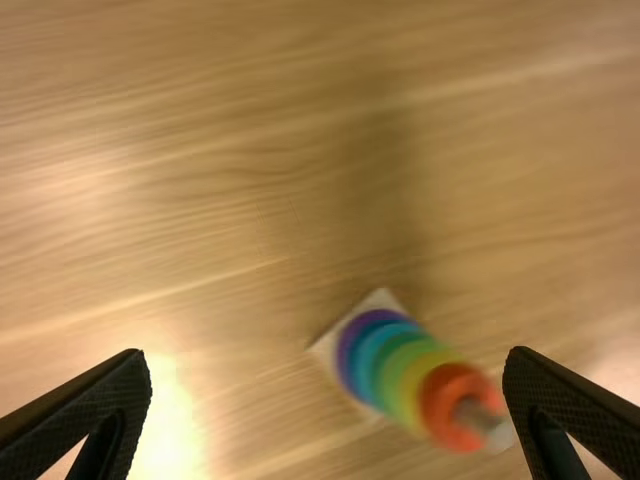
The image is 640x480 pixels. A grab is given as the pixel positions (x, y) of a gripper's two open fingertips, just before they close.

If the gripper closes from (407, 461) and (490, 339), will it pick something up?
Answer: Yes

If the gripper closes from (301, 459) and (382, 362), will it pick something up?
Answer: No

